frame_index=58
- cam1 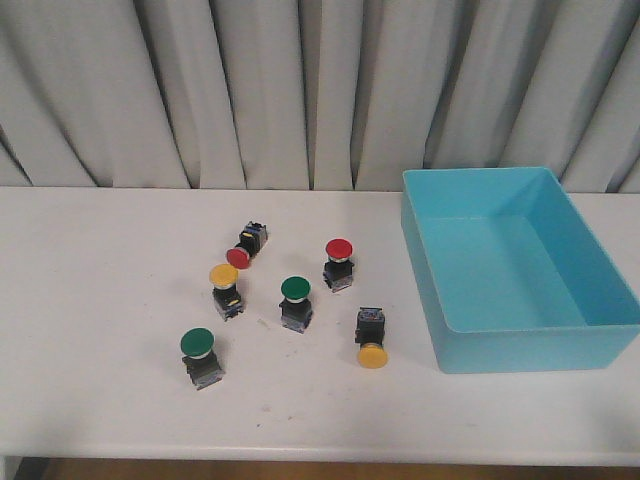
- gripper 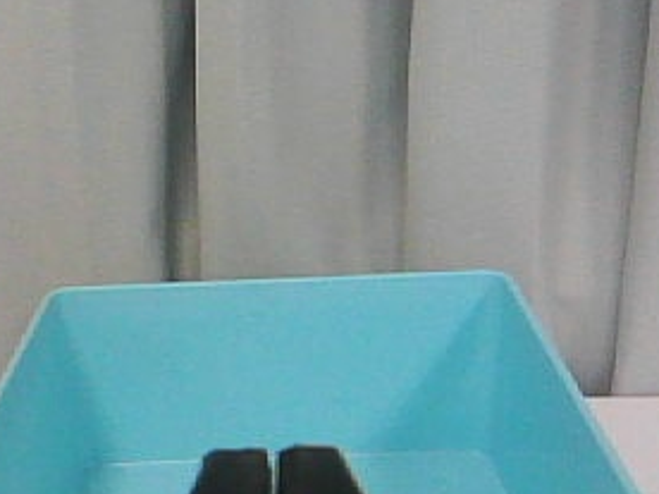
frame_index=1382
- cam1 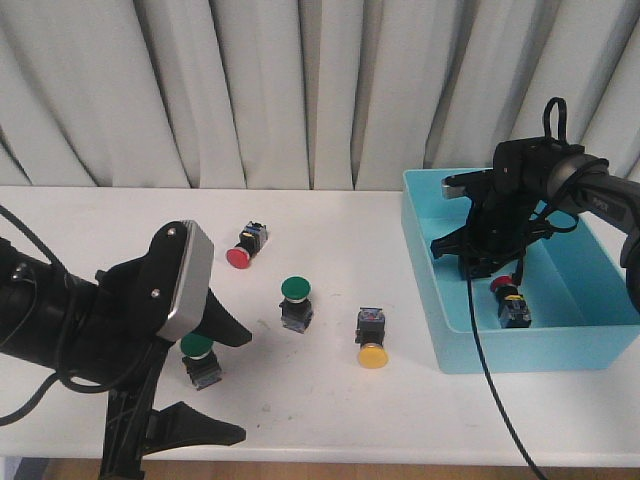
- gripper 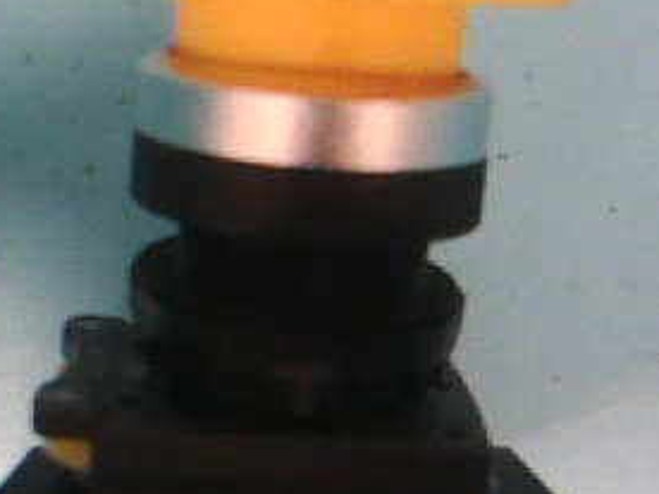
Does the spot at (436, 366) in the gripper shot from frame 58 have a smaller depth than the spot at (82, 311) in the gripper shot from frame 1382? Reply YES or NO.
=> NO
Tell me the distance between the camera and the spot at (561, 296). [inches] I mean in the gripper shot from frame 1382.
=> 5.9
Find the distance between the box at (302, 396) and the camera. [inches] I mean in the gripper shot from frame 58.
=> 24.0
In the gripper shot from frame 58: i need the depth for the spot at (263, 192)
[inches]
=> 24.9
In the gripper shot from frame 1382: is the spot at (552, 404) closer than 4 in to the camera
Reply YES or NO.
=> NO
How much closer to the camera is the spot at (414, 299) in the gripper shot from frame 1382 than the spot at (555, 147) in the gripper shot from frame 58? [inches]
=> 21.2
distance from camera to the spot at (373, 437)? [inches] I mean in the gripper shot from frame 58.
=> 24.3
